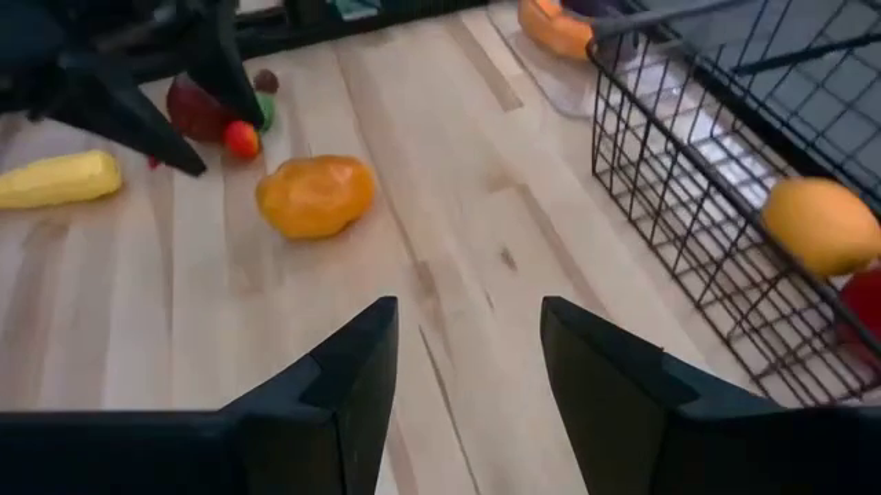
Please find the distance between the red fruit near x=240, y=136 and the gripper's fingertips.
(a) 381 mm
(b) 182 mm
(a) 381 mm
